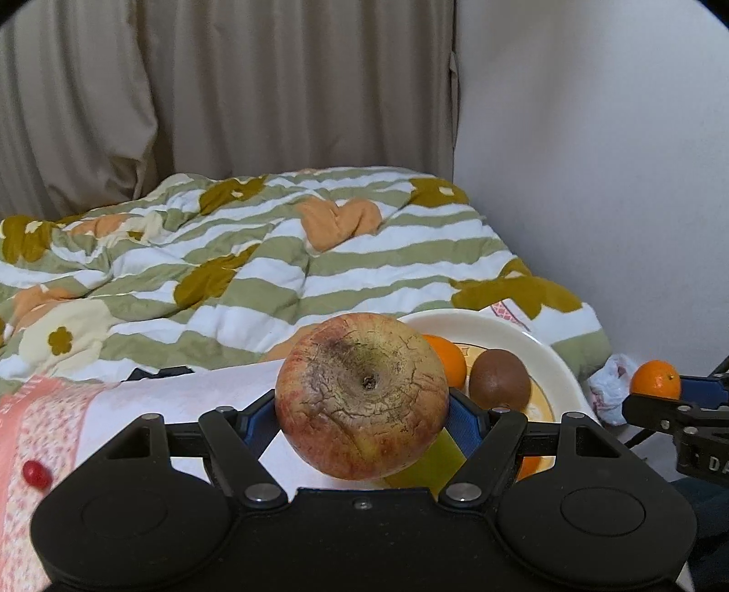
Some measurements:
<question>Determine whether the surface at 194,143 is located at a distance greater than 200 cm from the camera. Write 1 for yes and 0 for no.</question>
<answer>0</answer>
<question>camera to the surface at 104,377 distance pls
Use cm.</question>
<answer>48.4 cm.</answer>
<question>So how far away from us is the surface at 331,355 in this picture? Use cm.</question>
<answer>That's 12.3 cm.</answer>
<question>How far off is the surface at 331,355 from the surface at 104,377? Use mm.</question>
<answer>597 mm or so.</answer>
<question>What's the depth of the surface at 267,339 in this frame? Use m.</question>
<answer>0.561 m from the camera.</answer>
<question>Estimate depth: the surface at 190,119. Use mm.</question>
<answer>Close to 971 mm.</answer>
